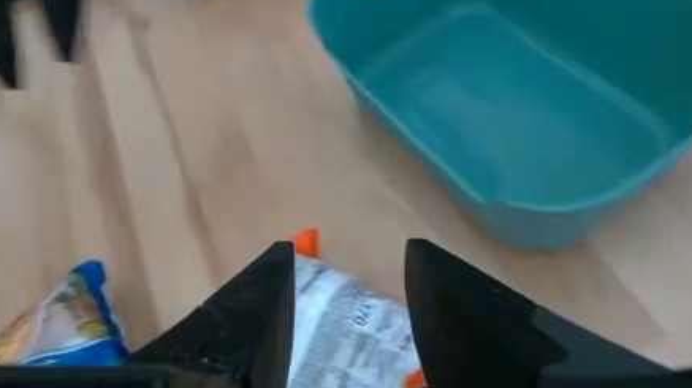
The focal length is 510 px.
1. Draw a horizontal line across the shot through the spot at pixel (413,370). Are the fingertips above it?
Yes.
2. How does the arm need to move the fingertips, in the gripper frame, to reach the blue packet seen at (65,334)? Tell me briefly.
137 millimetres left, 123 millimetres down and 129 millimetres forward, gripper frame.
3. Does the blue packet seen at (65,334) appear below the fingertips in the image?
Yes.
